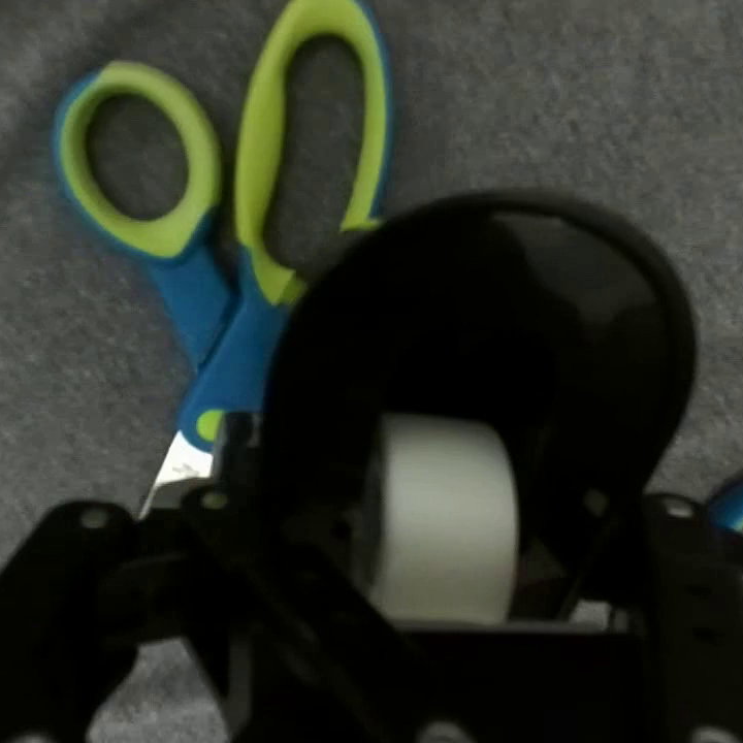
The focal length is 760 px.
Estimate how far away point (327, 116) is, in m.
0.20
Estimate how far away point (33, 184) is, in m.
0.20
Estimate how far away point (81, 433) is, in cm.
22.3
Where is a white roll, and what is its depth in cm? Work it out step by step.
Location: (450, 520)
Edges: (379, 515), (519, 528)
Apparent size = √((519 - 379)² + (528 - 515)²) = 141 px
Real size ≈ 2.2 cm
Distance from the camera = focal length · real size / apparent size = 760 · 2.2 / 141 = 11.9 cm
